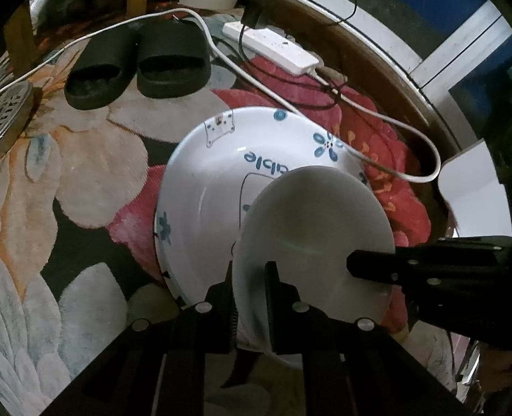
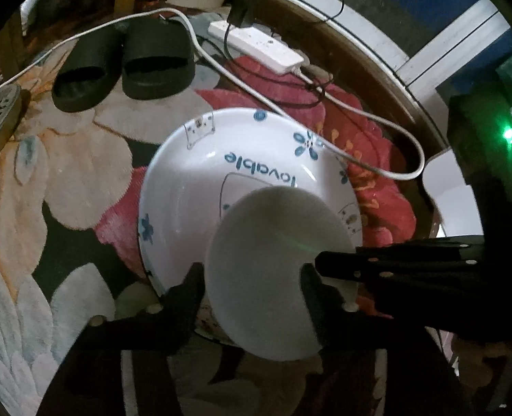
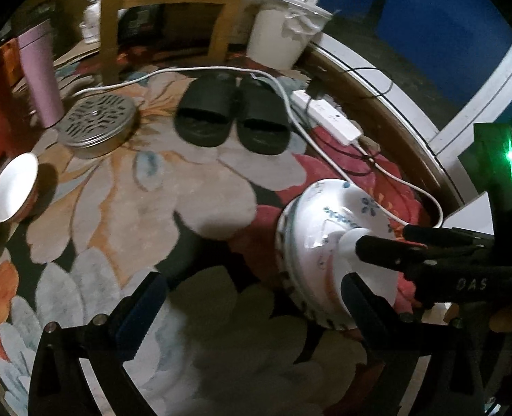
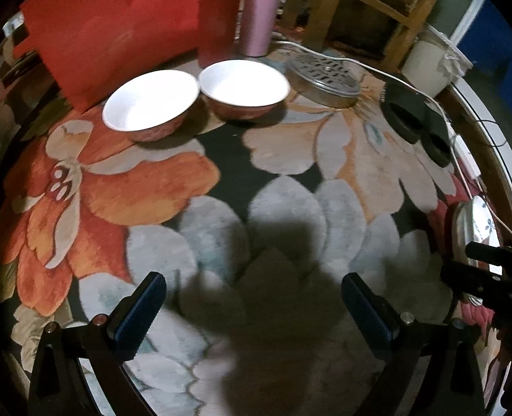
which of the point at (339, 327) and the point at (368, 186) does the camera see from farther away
the point at (368, 186)
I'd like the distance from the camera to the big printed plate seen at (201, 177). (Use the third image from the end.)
16.4 centimetres
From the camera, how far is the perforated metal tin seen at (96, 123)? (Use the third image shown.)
23.3 centimetres
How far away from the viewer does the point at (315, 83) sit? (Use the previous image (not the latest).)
42.5 centimetres
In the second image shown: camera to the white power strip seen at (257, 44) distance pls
28.9 centimetres
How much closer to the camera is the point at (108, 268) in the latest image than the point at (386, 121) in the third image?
31.9 centimetres
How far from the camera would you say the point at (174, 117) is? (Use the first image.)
20.9 centimetres
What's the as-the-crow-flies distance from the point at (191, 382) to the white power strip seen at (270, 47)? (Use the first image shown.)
40.4 centimetres
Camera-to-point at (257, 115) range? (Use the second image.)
17.4 centimetres
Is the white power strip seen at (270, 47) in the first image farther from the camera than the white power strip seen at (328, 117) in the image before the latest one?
no
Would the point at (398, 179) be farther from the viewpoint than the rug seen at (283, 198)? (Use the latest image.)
yes
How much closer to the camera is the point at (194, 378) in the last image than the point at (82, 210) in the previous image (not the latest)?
6.9 centimetres
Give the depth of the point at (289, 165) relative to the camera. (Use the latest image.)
24.0 centimetres
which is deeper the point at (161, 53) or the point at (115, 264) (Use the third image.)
the point at (161, 53)
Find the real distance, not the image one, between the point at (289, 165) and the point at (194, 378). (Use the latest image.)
24.5 centimetres
